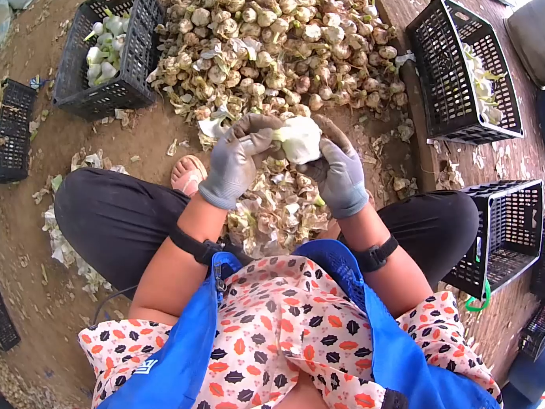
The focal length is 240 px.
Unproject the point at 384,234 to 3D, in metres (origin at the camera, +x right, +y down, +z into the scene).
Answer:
(0.169, 0.046, 0.340)

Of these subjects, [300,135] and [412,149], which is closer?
[300,135]

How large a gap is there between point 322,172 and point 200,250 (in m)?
0.221

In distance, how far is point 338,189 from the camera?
0.338m

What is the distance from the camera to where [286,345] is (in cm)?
19.5

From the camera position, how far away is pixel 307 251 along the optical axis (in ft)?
1.151

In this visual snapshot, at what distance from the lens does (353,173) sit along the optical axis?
0.331m

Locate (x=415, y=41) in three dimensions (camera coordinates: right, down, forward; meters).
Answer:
(0.505, -0.571, 0.599)

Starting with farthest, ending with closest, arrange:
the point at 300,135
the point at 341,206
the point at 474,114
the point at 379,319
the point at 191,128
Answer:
the point at 191,128
the point at 474,114
the point at 341,206
the point at 300,135
the point at 379,319

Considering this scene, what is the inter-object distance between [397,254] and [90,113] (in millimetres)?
980

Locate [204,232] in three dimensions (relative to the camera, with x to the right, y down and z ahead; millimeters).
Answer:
(-93, 38, 323)

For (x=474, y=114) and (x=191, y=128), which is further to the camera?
(x=191, y=128)

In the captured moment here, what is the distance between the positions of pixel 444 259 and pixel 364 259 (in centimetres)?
16.1

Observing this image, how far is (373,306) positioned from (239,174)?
222 mm

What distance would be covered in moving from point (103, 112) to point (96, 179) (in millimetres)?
562

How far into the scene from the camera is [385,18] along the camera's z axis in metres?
0.607

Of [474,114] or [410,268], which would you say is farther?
[474,114]

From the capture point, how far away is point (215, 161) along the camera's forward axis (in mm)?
308

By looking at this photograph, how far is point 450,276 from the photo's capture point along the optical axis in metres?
0.594

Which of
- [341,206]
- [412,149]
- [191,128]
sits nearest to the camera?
[341,206]

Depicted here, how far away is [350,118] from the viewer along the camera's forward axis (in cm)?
72.9

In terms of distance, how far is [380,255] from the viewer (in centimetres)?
32.6

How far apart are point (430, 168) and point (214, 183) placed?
0.689m
